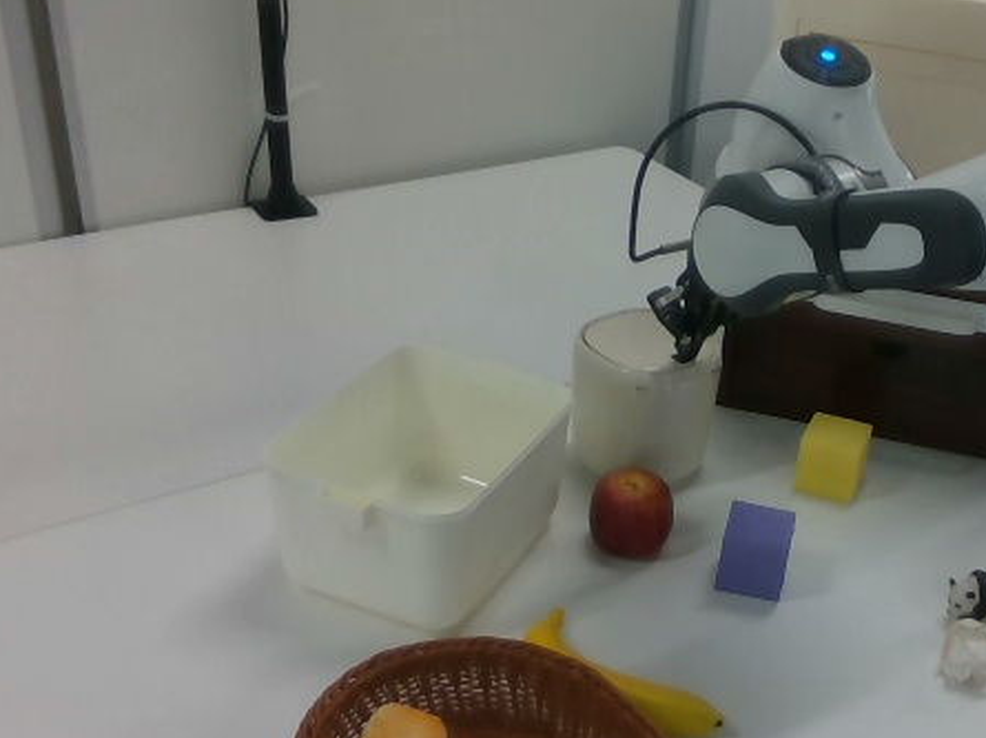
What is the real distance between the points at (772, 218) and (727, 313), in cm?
30.4
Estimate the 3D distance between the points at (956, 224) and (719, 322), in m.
0.443
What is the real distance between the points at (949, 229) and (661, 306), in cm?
40.4
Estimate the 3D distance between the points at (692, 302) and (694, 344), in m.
0.076
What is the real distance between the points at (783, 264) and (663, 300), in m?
0.275
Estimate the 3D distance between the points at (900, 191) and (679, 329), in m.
0.393
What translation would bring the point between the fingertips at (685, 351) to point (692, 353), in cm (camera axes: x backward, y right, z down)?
1.4, 0.6, 0.3
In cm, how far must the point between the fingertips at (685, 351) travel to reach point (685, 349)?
1.8
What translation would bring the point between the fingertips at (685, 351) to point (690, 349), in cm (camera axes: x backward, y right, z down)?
2.2, 0.4, 0.0
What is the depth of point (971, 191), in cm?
80.5
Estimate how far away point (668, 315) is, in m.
1.176
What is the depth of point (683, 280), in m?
1.175
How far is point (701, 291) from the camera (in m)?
1.171
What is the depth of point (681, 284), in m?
1.176
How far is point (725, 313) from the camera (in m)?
1.213
